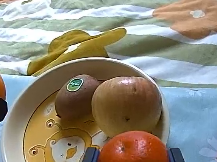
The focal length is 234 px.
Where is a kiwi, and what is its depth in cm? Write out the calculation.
Position in the image: (76, 96)
Opposite edges: (67, 120), (85, 74)
Size in pixels = √((85 − 67)² + (120 − 74)²) = 49 px
Real size ≈ 6.0 cm
Distance = focal length × real size / size in pixels = 234 × 6.0 / 49 = 28.7 cm
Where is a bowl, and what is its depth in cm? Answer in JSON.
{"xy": [16, 111], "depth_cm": 27.4}
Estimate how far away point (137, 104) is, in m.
0.214
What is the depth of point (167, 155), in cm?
10.9
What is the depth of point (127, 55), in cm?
60.4
